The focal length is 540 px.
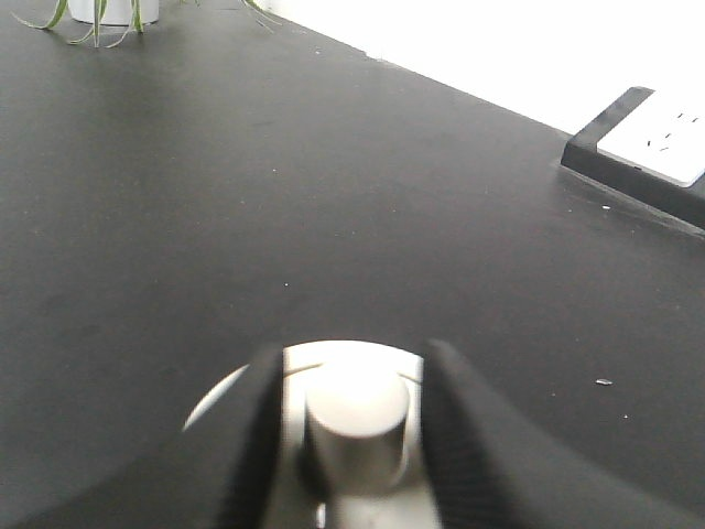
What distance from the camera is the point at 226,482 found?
2.99 inches

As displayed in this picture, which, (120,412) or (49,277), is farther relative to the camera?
(49,277)

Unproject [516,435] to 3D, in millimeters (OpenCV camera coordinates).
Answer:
(25, 28, 82)

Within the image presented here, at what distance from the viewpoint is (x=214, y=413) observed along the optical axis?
0.089m

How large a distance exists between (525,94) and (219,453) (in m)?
0.645

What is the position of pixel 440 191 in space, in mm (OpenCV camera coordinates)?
(73, -47, 449)

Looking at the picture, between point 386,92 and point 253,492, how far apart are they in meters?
0.652

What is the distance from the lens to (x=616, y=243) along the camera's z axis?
0.395 metres

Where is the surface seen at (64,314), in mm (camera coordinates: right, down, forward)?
(-151, 35, 285)

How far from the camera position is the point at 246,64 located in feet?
2.462

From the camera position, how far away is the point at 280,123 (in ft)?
1.844

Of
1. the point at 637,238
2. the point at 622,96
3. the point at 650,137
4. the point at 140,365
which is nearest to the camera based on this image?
the point at 140,365

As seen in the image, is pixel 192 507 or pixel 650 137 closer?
pixel 192 507

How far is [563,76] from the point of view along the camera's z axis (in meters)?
0.598

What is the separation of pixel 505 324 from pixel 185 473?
0.830 feet

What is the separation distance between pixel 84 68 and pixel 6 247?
417 mm

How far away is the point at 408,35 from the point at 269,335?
25.22 inches

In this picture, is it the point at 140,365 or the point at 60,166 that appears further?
the point at 60,166

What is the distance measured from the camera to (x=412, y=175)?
47.3 cm

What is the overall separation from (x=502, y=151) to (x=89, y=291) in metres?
0.397

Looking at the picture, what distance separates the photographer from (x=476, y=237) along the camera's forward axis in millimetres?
388

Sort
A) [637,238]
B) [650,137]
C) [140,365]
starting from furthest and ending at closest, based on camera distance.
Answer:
[650,137] > [637,238] > [140,365]

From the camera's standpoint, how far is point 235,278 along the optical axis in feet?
1.061
